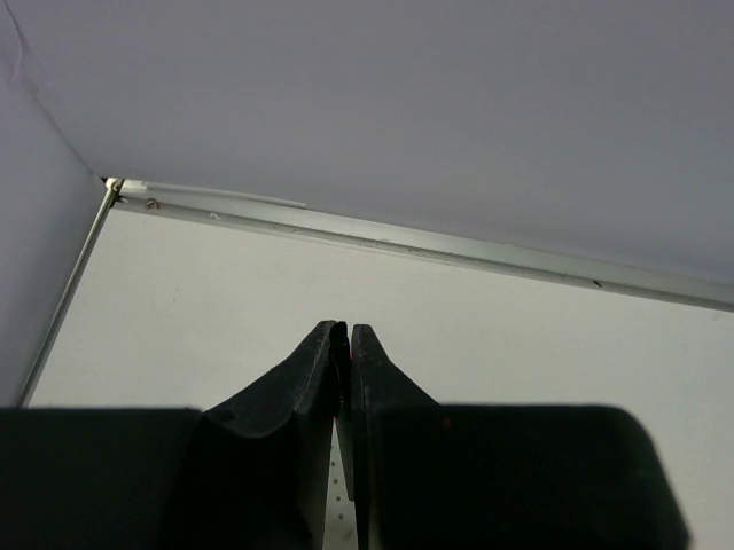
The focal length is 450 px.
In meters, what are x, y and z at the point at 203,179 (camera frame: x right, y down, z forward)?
(-0.158, -0.102, 0.443)

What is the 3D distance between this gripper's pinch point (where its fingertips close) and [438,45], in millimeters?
197

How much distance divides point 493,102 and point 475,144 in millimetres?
44

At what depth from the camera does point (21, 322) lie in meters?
0.384

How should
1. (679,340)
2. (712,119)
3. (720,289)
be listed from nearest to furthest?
(712,119), (679,340), (720,289)

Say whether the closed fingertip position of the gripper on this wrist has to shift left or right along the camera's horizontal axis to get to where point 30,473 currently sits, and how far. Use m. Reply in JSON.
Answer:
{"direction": "left", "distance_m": 0.017}

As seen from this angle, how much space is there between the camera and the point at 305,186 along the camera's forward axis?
428mm

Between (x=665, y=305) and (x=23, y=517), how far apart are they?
20.45 inches

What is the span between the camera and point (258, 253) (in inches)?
16.82

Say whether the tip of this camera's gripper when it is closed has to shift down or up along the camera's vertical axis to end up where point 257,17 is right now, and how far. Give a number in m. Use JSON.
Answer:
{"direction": "up", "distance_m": 0.173}

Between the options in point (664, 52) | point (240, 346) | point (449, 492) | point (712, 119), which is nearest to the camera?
point (449, 492)

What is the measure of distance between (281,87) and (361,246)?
173mm

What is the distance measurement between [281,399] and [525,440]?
5.9 centimetres

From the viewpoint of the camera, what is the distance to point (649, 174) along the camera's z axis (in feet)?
1.097

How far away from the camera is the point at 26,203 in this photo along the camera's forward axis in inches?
14.68

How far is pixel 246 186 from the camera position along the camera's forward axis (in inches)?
17.47

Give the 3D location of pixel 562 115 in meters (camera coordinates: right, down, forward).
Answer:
(0.132, -0.110, 0.294)

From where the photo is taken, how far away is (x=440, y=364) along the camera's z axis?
39.9cm

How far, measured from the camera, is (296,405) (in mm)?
82

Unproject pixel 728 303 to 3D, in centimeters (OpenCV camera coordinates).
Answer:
(37.1, 2.1, 44.8)

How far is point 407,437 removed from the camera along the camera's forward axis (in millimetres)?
36

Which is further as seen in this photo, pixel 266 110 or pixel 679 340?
pixel 679 340

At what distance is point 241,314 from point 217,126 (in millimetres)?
161

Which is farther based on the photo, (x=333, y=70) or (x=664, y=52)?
(x=333, y=70)

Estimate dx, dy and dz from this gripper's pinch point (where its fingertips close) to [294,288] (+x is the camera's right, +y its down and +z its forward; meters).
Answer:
(-0.058, -0.011, 0.268)

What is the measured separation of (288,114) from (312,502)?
295 mm

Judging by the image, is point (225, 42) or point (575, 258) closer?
point (225, 42)
